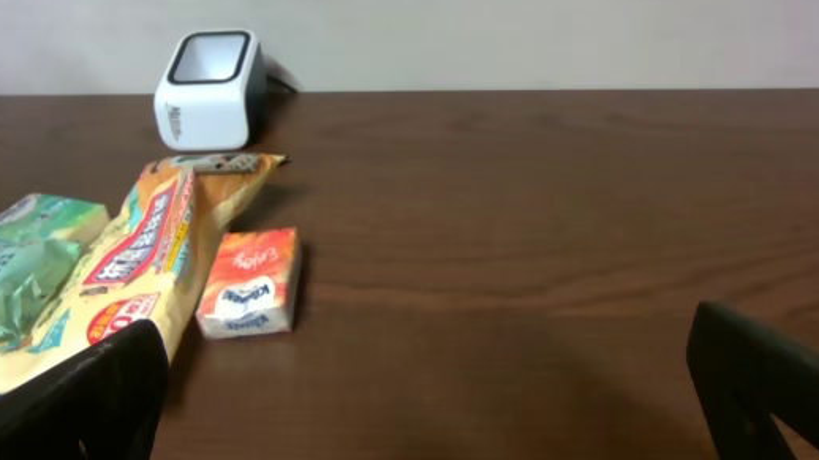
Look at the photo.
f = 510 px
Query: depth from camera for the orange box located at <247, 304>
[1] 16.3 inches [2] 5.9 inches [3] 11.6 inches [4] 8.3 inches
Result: 3
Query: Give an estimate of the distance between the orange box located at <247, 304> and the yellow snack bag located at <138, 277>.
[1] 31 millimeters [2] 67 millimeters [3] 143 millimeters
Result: 2
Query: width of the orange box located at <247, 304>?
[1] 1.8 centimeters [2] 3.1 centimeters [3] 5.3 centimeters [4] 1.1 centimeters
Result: 3
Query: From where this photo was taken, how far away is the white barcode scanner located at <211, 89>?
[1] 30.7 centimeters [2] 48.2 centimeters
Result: 2
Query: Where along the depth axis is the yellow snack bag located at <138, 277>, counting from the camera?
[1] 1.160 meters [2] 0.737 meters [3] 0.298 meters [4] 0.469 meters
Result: 3
